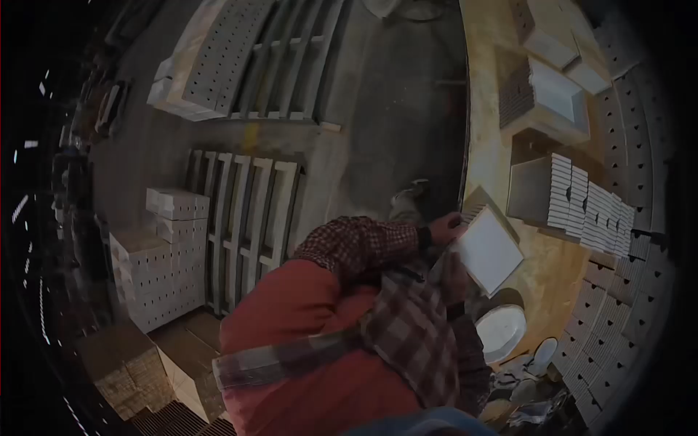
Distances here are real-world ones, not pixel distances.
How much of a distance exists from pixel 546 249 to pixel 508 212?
18.7 centimetres

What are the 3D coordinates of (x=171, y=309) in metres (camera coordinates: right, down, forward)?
(-1.094, 0.645, 1.036)

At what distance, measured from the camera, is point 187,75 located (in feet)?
2.690

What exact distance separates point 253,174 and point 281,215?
1.182 ft

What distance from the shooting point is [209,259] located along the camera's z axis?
1382 millimetres

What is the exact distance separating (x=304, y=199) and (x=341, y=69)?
33.53 inches

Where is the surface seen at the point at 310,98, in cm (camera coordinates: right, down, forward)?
(-16.0, -59.6, 107.7)

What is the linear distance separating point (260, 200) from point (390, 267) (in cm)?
99.3

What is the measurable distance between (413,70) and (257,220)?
1260mm

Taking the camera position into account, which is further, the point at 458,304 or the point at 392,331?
the point at 458,304

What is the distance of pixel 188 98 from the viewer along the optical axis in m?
0.889

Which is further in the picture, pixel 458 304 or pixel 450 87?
pixel 450 87

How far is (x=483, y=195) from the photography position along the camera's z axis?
46.8cm

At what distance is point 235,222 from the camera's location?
1.273m

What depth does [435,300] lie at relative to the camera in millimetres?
367

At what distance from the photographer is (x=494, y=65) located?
41.7 cm

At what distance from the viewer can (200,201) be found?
3.956 ft

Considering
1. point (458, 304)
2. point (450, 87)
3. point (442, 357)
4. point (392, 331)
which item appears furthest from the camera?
point (450, 87)

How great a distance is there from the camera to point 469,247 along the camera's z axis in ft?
1.374

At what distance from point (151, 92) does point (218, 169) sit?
2.359 feet

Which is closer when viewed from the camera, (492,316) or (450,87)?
(492,316)

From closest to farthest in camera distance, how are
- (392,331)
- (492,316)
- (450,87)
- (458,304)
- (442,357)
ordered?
(392,331), (442,357), (458,304), (492,316), (450,87)

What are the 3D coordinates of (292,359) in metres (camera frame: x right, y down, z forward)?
(-0.037, 0.113, 0.140)
